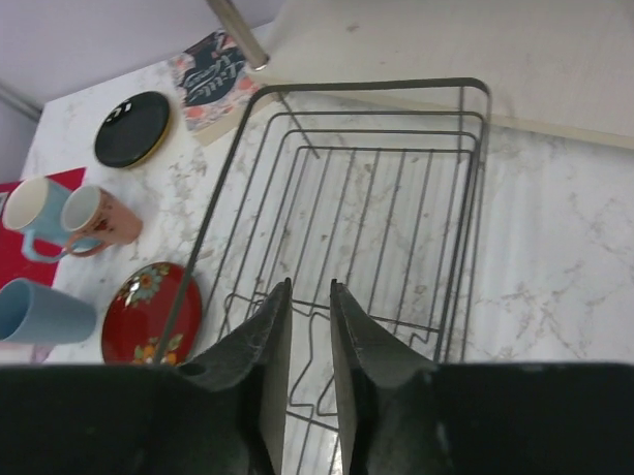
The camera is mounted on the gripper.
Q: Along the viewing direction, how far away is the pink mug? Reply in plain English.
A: The depth of the pink mug is 518mm.
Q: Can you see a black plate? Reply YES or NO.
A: YES
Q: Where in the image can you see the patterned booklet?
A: (214, 80)
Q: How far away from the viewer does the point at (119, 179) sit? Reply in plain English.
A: The point at (119, 179) appears at a camera distance of 661mm.
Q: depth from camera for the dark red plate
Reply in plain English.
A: The camera is separated from the dark red plate by 525mm.
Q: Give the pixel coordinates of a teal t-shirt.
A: I can't spot any teal t-shirt.
